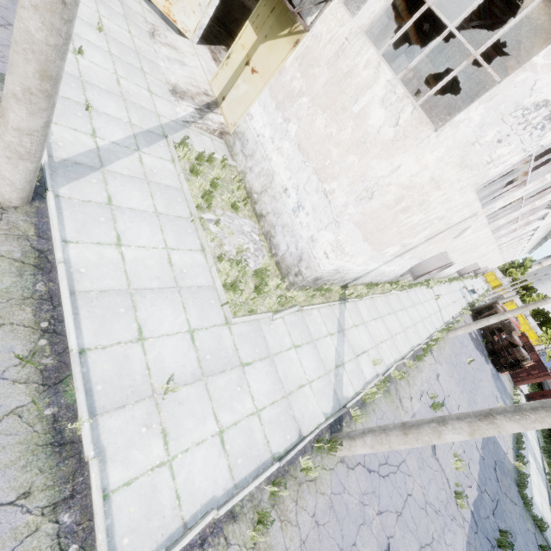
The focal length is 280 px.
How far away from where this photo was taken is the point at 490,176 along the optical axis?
20.2 ft

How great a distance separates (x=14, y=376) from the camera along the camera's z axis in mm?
3625

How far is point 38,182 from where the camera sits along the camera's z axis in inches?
199

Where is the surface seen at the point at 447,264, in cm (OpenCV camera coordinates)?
(820, -51, 1315)

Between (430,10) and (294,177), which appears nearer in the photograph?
(294,177)

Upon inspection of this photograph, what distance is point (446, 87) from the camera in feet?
96.9

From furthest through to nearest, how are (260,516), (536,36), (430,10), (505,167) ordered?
(430,10)
(536,36)
(505,167)
(260,516)

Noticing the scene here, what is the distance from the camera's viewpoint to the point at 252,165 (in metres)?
9.72

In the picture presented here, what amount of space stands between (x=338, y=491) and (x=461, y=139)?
8232mm

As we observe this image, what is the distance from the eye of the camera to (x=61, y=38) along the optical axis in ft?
9.90

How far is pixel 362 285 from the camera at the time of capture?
43.8ft

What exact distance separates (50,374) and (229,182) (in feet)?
24.4

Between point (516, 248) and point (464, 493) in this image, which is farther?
point (516, 248)

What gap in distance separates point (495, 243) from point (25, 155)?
2372cm

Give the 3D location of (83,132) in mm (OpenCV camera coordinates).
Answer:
(-4390, -3270, 6285)

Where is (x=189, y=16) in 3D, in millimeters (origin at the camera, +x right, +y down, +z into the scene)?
(-3585, -10829, 11531)

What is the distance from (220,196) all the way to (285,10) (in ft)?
20.4

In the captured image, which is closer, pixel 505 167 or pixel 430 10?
pixel 505 167

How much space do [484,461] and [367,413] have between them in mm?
9675

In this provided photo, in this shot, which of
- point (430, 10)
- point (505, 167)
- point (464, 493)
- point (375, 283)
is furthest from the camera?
point (430, 10)

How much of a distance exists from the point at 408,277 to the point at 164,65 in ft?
54.6

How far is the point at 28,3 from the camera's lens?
274 cm

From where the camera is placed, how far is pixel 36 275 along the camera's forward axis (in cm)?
434
